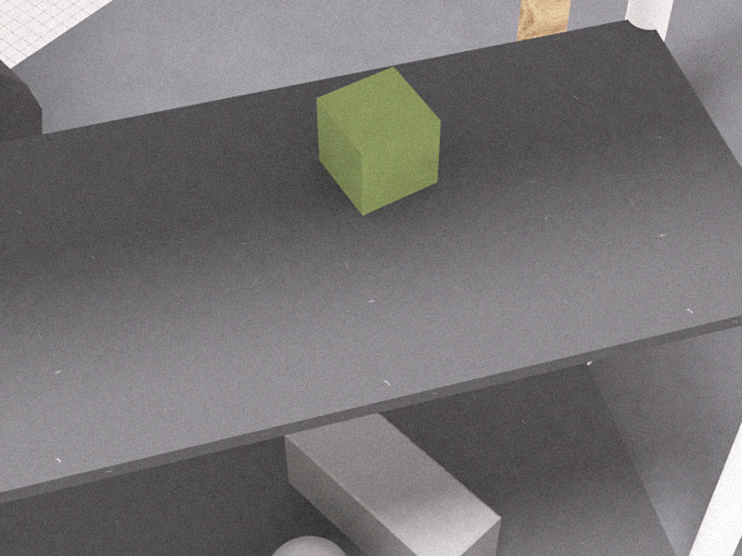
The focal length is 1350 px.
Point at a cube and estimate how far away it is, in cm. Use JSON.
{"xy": [378, 140], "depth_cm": 47.2}
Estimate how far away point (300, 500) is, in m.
0.689
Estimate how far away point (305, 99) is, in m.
0.530
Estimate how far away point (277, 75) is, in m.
0.892
